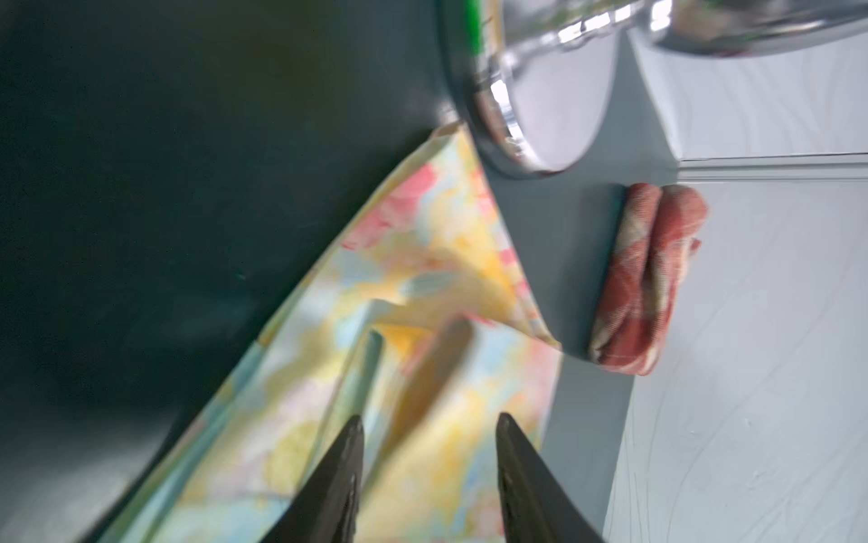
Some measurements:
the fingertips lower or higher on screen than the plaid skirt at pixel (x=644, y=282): Lower.
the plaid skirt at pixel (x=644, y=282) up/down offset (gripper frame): Down 7 cm.
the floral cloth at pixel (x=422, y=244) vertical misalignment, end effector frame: Up 4 cm.
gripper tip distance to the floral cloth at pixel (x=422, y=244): 6 cm.
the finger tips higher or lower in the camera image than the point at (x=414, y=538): Higher.
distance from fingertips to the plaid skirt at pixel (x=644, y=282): 32 cm.
